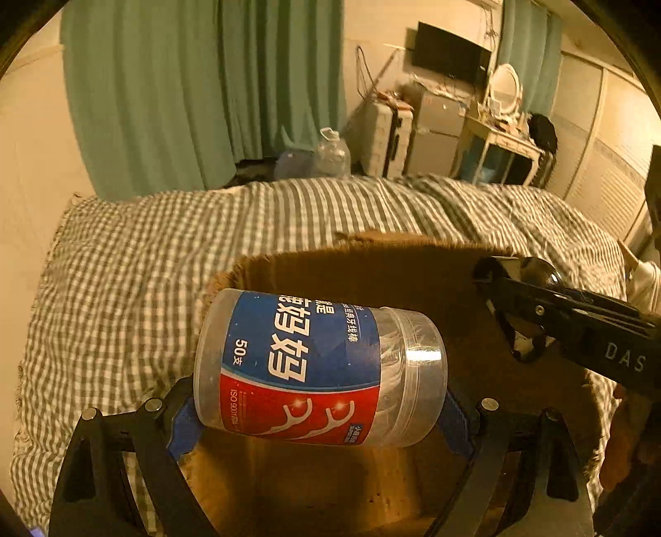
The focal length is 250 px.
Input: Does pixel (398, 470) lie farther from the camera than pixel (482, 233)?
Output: no
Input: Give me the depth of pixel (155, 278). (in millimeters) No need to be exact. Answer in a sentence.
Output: Pixel (155, 278) is at a depth of 310 mm.
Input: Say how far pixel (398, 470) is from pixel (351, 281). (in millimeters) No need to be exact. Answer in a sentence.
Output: As the crow flies, pixel (398, 470) to pixel (351, 281) is 197 mm.
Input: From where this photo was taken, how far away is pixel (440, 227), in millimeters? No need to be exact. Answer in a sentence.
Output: Pixel (440, 227) sits 401 mm from the camera.
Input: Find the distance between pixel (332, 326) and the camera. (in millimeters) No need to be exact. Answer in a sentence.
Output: The scene depth at pixel (332, 326) is 87 mm.
